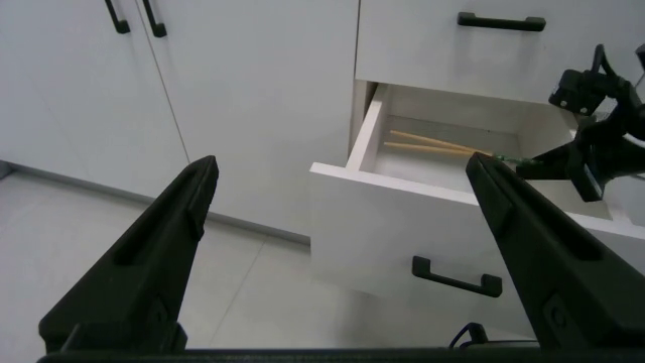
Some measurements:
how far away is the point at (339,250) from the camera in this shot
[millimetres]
~428 mm

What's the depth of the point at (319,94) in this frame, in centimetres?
~56.3 cm

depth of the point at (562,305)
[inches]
~3.1 in

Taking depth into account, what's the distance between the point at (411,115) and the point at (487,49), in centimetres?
~29.4 cm

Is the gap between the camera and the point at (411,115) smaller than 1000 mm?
Yes

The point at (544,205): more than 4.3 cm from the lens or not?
Yes

